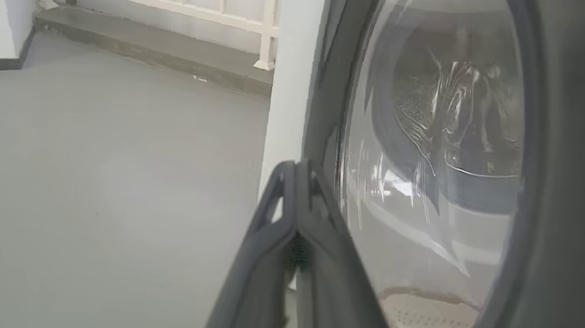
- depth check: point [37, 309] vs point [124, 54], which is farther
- Point [124, 54]
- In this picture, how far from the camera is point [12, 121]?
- About 106.6 centimetres
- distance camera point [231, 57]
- About 144.4 centimetres
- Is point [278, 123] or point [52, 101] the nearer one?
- Point [278, 123]
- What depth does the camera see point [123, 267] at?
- About 73.4 centimetres
